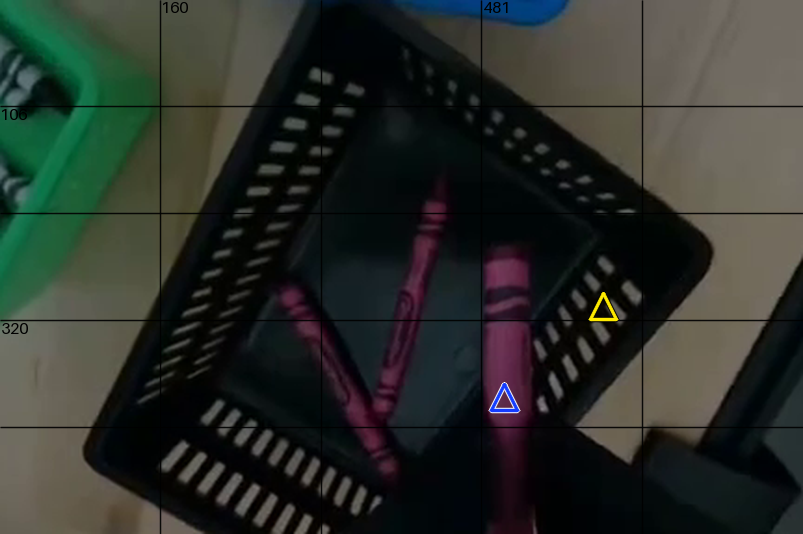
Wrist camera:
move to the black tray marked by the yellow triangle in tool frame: Right by 3 centimeters, up by 0 centimeters, forward by 7 centimeters.
